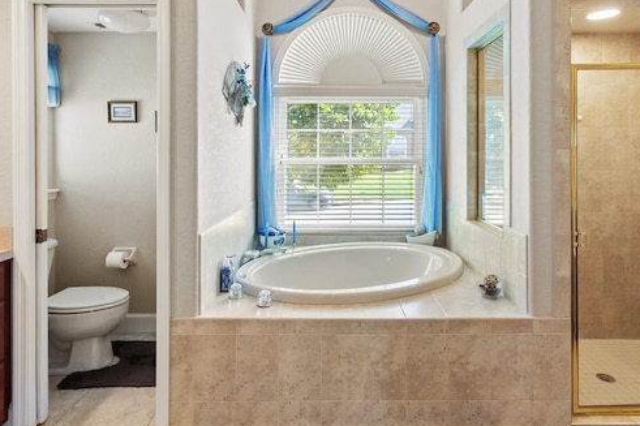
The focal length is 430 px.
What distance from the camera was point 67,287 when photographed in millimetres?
3328

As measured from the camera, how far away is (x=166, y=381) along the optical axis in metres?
2.08

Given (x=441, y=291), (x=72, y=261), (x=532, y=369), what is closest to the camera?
(x=532, y=369)

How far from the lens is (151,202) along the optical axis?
10.7 feet

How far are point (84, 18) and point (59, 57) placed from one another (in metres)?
0.47

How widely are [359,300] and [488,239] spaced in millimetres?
922

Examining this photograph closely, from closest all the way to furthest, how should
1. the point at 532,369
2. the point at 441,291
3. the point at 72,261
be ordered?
the point at 532,369, the point at 441,291, the point at 72,261

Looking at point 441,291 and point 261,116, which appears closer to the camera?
point 441,291

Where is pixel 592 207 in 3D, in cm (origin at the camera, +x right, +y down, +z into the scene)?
(135, -3, 207)

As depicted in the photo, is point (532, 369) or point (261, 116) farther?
point (261, 116)

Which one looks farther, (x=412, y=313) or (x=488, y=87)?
(x=488, y=87)

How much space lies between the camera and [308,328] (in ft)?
6.69

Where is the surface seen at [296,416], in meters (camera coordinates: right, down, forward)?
(-0.11, 0.95, 2.08)

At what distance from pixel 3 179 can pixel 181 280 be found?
0.96m

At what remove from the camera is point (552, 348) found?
6.59 ft

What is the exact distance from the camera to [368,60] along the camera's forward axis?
11.4ft

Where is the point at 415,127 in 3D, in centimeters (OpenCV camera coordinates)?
(79, -71, 349)

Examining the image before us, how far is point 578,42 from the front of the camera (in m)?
2.01

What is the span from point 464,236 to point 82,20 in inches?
118

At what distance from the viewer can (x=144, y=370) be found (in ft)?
9.06

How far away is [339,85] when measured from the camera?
11.3ft

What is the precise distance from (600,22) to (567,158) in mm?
734

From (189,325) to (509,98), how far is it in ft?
6.39
